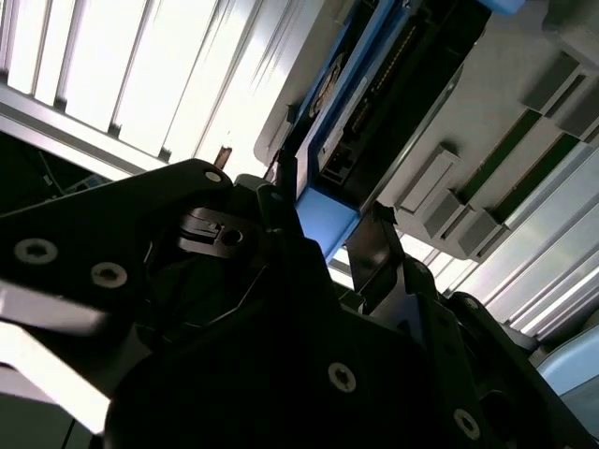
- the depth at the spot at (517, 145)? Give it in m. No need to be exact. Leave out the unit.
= 0.27
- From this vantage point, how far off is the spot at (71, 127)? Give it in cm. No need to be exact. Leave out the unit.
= 27
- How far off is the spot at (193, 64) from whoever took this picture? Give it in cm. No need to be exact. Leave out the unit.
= 25
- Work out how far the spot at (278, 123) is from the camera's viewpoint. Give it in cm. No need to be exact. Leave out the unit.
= 26
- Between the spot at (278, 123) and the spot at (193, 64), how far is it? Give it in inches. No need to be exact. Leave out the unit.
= 3
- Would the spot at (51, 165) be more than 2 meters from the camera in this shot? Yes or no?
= no
